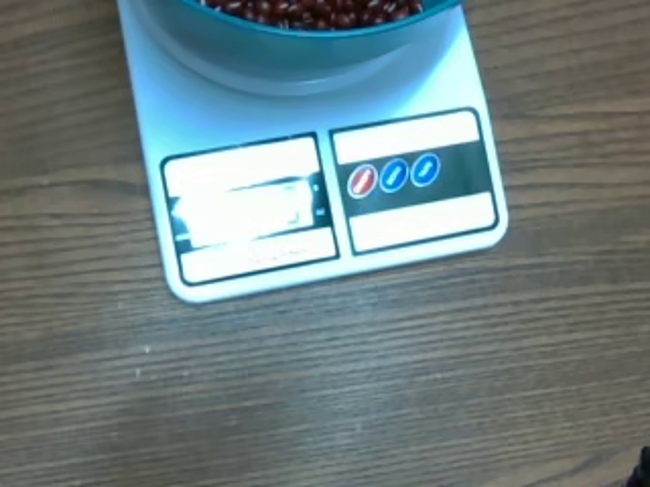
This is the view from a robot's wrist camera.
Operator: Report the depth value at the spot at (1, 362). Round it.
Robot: about 28 cm
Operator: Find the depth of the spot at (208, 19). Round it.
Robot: about 21 cm
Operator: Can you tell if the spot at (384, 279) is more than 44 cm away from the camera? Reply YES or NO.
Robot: NO
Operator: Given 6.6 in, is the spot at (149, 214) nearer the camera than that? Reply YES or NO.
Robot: NO
